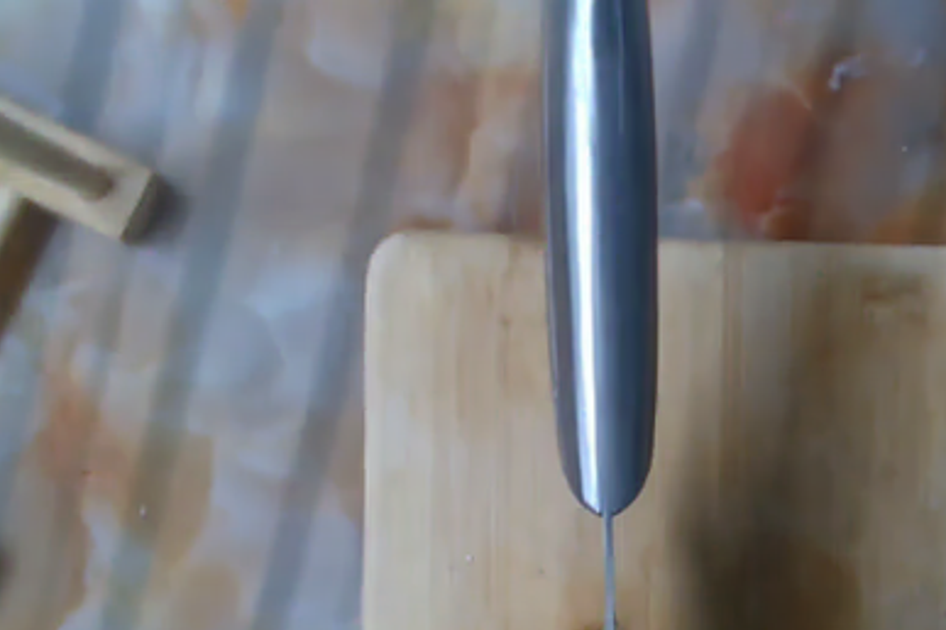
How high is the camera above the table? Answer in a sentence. It's 31.8 centimeters up.
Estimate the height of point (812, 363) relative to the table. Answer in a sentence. Its height is 1.7 centimeters.
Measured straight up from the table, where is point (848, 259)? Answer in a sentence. Its height is 1.7 centimeters.
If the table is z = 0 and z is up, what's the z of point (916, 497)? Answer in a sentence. Its height is 1.7 centimeters.
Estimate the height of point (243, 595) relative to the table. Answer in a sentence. Its height is 0.0 centimeters.
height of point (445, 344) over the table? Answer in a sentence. It's 2.0 centimeters up.
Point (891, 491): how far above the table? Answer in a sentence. It's 1.7 centimeters up.
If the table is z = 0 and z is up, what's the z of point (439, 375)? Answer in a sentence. Its height is 2.0 centimeters.
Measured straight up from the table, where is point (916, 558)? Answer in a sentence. It's 1.7 centimeters up.
